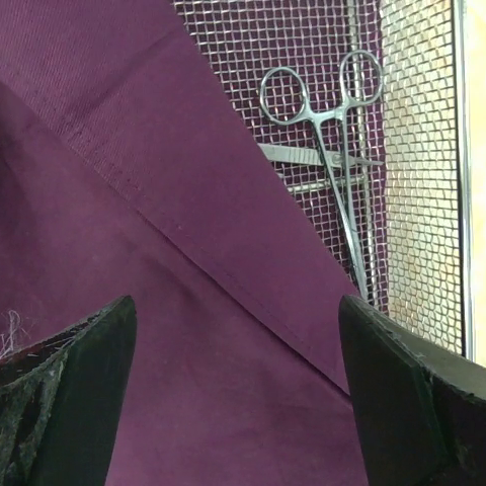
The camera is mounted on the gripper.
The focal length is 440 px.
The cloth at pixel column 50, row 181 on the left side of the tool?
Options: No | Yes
Yes
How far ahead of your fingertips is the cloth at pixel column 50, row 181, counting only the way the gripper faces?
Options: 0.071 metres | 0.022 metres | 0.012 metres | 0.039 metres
0.071 metres
